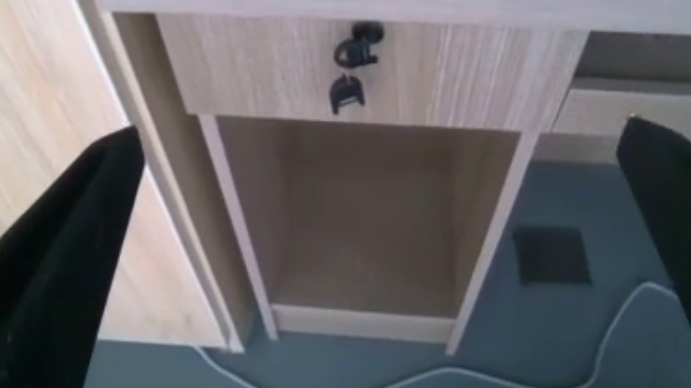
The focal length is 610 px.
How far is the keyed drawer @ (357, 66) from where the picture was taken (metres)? 0.44 m.
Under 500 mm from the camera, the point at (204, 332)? No.
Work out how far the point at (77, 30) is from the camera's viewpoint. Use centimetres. 42 cm.
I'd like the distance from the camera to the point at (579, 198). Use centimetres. 119 cm.
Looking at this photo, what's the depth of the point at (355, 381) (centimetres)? 98 cm.
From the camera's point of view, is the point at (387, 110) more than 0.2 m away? Yes.
